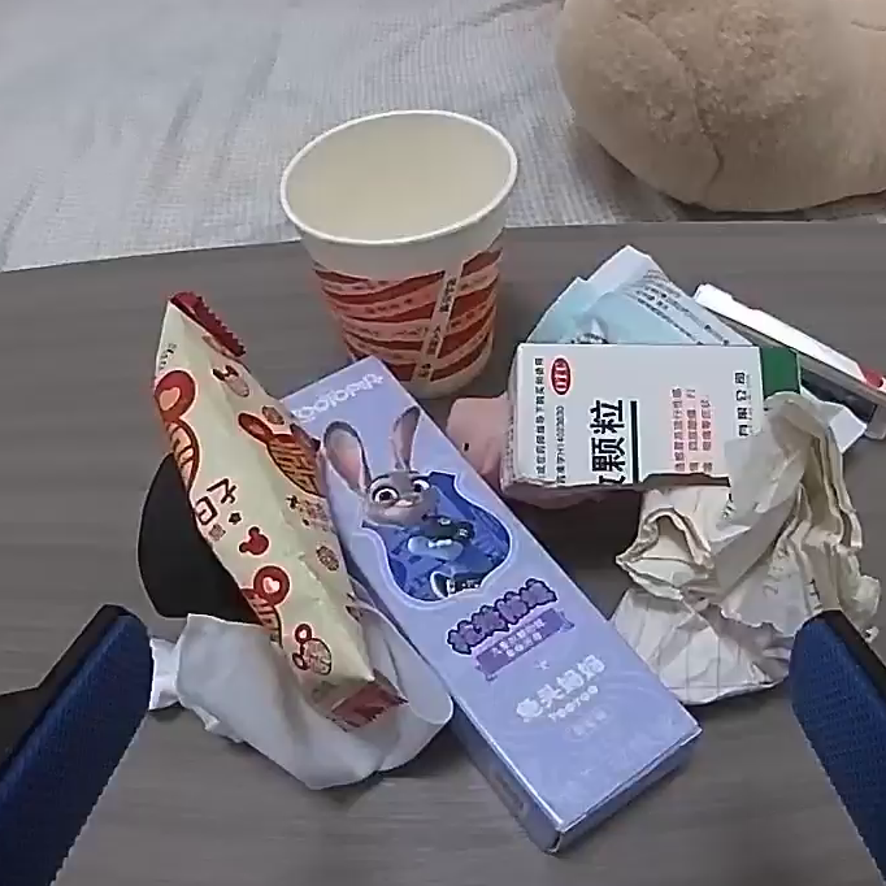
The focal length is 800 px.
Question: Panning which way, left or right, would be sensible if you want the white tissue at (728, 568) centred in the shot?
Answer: right

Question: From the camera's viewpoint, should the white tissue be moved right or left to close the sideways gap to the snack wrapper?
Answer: left

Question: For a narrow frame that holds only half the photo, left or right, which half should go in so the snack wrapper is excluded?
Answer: right

